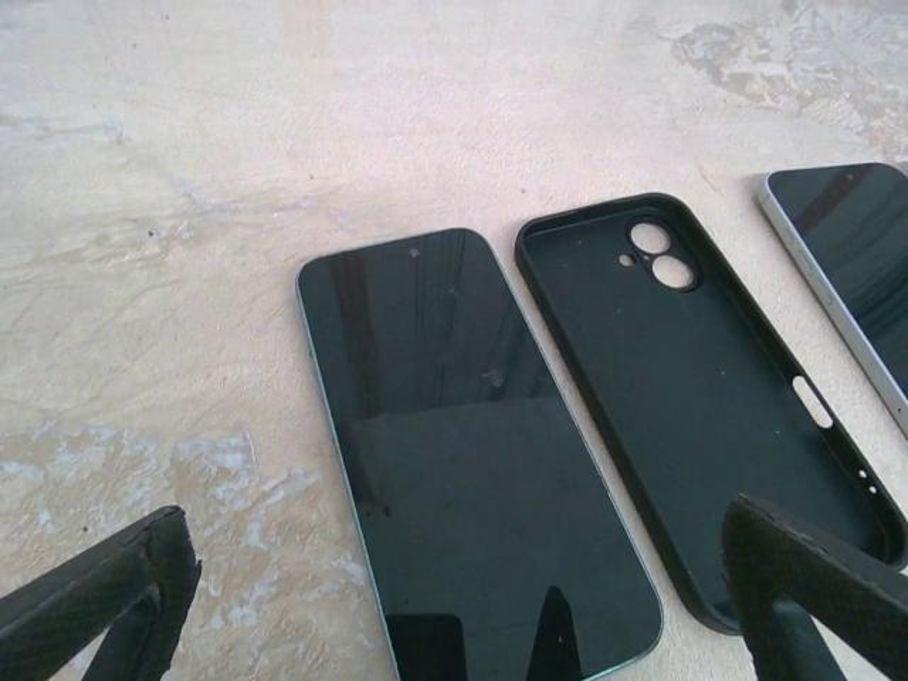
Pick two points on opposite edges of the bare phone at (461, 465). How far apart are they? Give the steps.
Real size ≈ 7.0 cm
Opposite edges: (349, 496), (580, 434)
Size in pixels = √((580 − 349)² + (496 − 434)²) = 239 px
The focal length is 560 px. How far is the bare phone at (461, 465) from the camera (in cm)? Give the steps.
Depth = focal length × real size ÷ size in pixels = 560 × 7.0 ÷ 239 = 16.4 cm
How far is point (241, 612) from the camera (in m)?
0.14
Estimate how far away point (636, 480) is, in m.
0.17
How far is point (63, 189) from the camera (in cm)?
21.5
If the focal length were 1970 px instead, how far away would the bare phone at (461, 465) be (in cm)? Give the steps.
Depth = focal length × real size ÷ size in pixels = 1970 × 7.0 ÷ 239 = 57.7 cm
